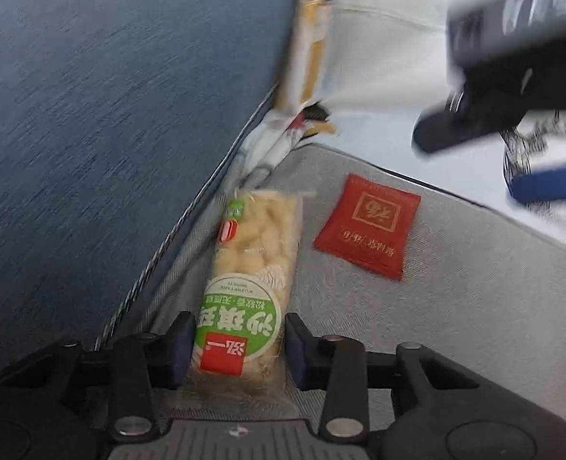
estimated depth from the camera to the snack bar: 14.8 cm.
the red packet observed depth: 22.9 cm.
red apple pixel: No red apple in view.
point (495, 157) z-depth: 32.3 cm.
